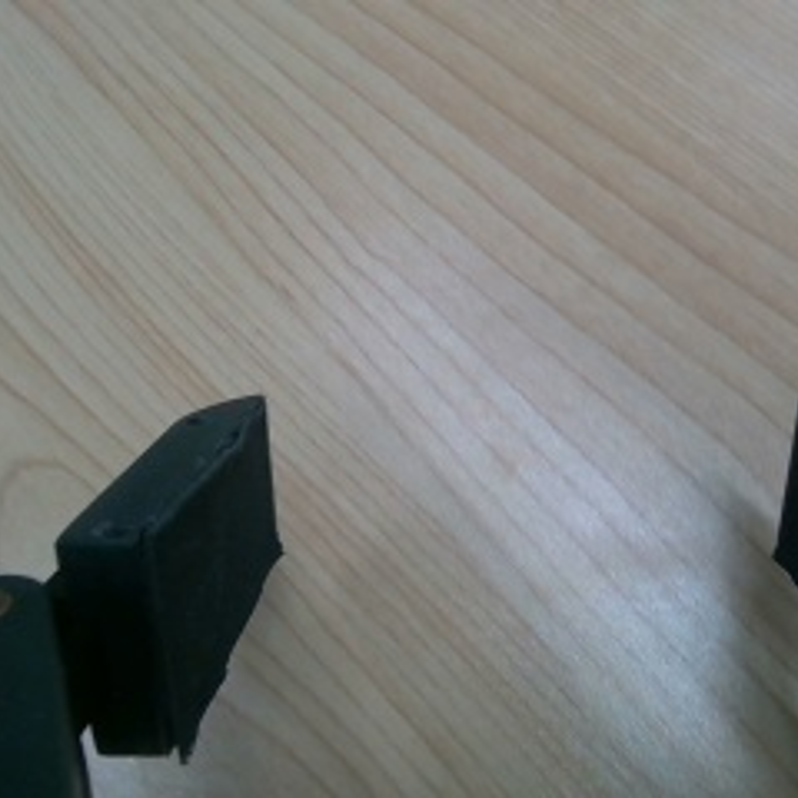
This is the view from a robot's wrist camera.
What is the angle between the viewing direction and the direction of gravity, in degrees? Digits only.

30

